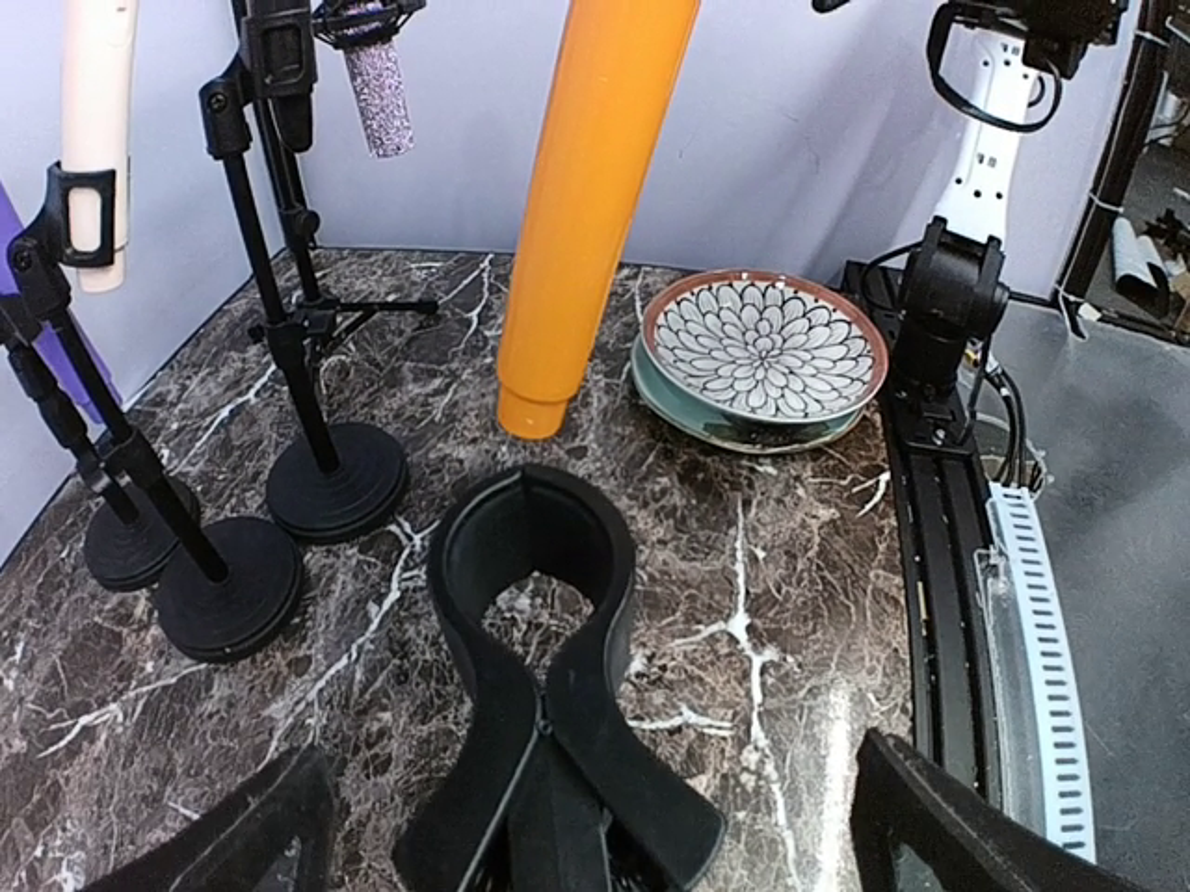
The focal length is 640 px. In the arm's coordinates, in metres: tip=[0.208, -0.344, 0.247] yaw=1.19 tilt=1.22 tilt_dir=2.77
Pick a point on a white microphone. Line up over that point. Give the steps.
White microphone: at (101, 26)
Where the gripper would land: (594, 786)
Offset right in the image ≈ -0.184 m
Offset up in the image ≈ 0.199 m
Image right, in the arm's axes = (cos(yaw), sin(yaw)) = (cos(1.19), sin(1.19)) = (0.372, 0.928)
Image up, in the arm's axes = (-sin(yaw), cos(yaw)) = (-0.928, 0.372)
Move = offset right × image right + offset up × image up = -0.184 × (0.372, 0.928) + 0.199 × (-0.928, 0.372) = (-0.253, -0.097) m
New position = tip + move = (0.208, -0.344) + (-0.253, -0.097) = (-0.045, -0.441) m
Distance to move = √((-0.253)² + (-0.097)²) = 0.271 m
Already lined up (within 0.02 m)? 0.271 ≥ 0.02, so no
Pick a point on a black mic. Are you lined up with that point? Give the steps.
Black mic: at (279, 32)
Where the gripper would land: (594, 786)
Offset right in the image ≈ -0.146 m
Offset up in the image ≈ 0.284 m
Image right, in the arm's axes = (cos(yaw), sin(yaw)) = (cos(1.19), sin(1.19)) = (0.372, 0.928)
Image up, in the arm's axes = (-sin(yaw), cos(yaw)) = (-0.928, 0.372)
Move = offset right × image right + offset up × image up = -0.146 × (0.372, 0.928) + 0.284 × (-0.928, 0.372) = (-0.318, -0.030) m
New position = tip + move = (0.208, -0.344) + (-0.318, -0.030) = (-0.110, -0.374) m
Distance to move = √((-0.318)² + (-0.030)²) = 0.319 m
Lined up (within 0.02 m)? 0.319 ≥ 0.02, so no
